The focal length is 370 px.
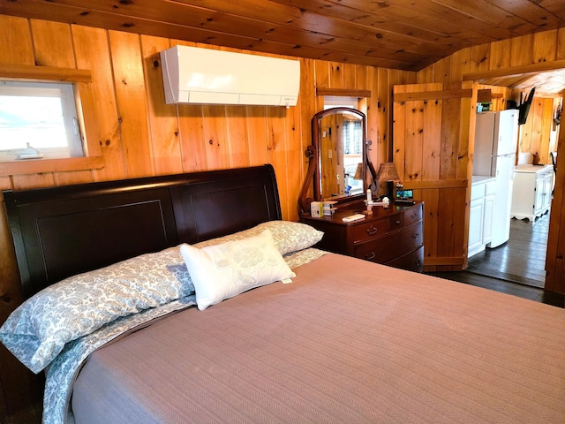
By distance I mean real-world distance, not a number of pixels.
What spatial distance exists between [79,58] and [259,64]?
997 millimetres

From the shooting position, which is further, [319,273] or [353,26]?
[353,26]

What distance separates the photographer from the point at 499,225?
14.6 ft

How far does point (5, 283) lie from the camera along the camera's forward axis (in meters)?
1.79

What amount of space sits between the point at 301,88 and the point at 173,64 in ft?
3.88

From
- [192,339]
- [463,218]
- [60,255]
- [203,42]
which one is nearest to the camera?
[192,339]

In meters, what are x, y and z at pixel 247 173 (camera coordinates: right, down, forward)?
(-0.24, -0.26, 2.56)

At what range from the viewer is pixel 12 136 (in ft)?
5.84

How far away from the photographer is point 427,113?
3.57 meters

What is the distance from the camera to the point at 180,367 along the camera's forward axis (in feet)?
4.15

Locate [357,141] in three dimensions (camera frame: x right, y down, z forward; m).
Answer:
(0.67, -0.62, 3.30)

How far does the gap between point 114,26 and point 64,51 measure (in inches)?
11.1

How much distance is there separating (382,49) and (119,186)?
7.53ft

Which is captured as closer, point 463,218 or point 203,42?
point 203,42

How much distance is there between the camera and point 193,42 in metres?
2.29

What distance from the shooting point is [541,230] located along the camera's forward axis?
16.6 ft

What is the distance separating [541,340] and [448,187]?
99.7 inches

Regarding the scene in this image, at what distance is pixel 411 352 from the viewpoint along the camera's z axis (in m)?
1.27

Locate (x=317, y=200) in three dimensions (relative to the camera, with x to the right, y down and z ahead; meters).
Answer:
(0.29, -0.09, 3.09)

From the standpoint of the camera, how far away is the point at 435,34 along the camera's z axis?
2854 millimetres

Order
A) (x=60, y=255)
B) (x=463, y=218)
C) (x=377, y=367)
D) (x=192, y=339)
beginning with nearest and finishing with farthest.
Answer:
1. (x=377, y=367)
2. (x=192, y=339)
3. (x=60, y=255)
4. (x=463, y=218)

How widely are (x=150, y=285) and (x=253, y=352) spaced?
617 millimetres
